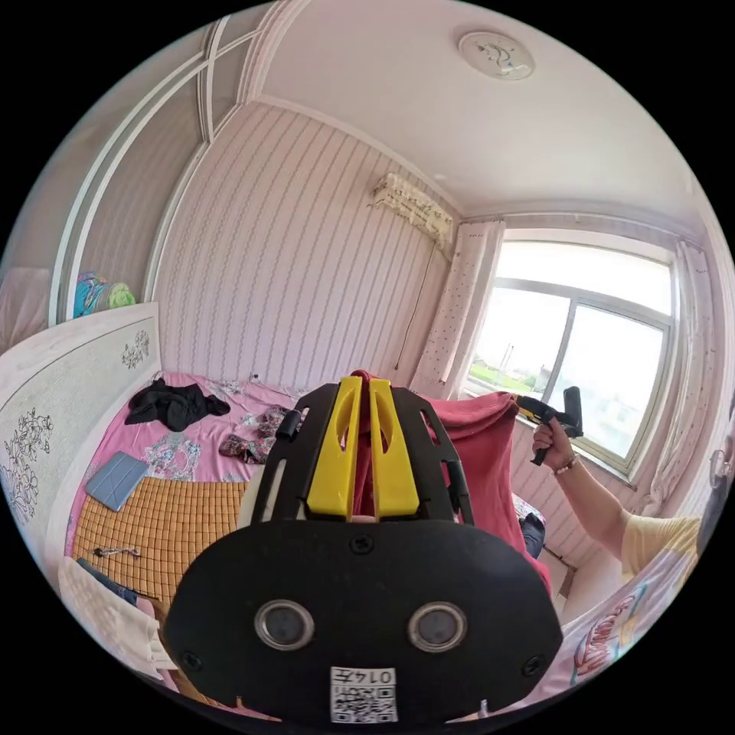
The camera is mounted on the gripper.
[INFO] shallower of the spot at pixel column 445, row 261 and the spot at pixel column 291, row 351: The spot at pixel column 291, row 351
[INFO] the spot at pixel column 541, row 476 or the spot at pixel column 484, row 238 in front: The spot at pixel column 541, row 476
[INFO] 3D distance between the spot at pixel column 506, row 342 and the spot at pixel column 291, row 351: 229 cm
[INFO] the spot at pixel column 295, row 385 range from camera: 208 cm
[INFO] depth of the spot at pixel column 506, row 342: 213 cm
